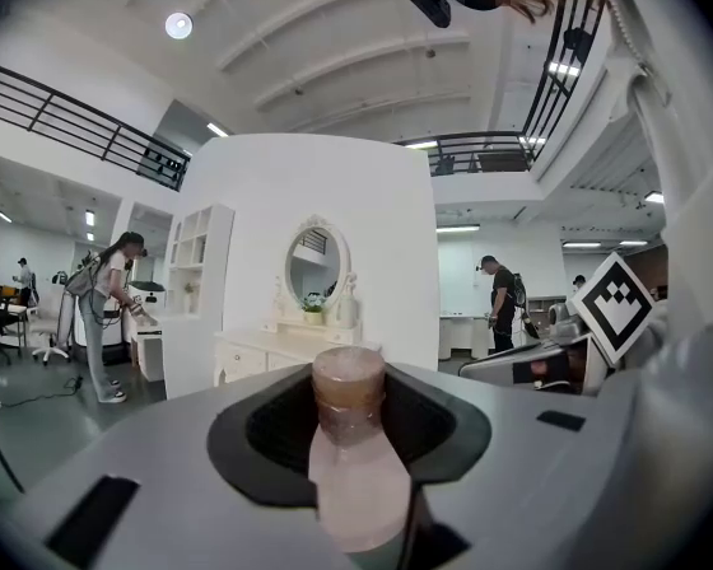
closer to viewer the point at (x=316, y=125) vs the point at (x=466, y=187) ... the point at (x=466, y=187)
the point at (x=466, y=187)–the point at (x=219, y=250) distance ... 11 feet
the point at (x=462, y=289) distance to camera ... 11 feet
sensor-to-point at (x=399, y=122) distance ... 14 feet
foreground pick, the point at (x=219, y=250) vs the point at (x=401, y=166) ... the point at (x=401, y=166)
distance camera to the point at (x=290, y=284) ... 5 feet
